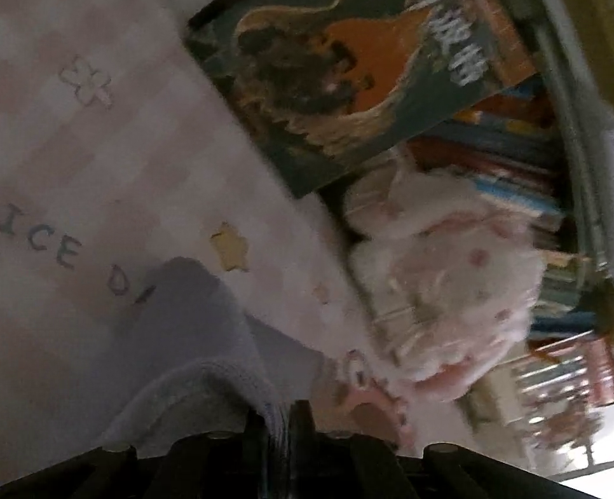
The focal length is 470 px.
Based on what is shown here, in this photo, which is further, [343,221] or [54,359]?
[343,221]

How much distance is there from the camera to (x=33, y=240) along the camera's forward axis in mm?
181

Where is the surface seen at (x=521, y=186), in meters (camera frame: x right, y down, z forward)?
(0.239, -0.074, 0.492)

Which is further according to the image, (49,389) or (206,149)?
(206,149)

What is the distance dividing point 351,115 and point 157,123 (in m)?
0.149

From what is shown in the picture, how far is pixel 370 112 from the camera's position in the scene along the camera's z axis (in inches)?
14.01

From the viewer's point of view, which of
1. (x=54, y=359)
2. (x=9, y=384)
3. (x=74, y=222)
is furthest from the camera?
(x=74, y=222)

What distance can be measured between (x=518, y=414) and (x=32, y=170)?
708 millimetres

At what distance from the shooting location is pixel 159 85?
299 mm

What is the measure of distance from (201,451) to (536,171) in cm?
49.6

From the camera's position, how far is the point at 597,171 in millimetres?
397

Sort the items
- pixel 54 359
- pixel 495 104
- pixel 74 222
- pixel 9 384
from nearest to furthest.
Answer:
1. pixel 9 384
2. pixel 54 359
3. pixel 74 222
4. pixel 495 104

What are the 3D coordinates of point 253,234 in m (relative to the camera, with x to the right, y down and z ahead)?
(-0.037, -0.010, 0.329)

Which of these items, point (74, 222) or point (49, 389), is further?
point (74, 222)

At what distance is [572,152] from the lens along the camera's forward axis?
420 mm

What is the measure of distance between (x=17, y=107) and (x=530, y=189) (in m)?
0.490

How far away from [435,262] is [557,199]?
0.203 metres

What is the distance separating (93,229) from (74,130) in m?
0.057

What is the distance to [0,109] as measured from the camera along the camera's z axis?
0.185m

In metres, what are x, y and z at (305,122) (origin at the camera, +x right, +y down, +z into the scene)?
(-0.001, -0.099, 0.362)

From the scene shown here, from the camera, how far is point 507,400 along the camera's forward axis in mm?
635

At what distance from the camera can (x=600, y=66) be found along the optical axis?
375 millimetres

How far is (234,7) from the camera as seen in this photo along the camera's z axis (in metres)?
0.329
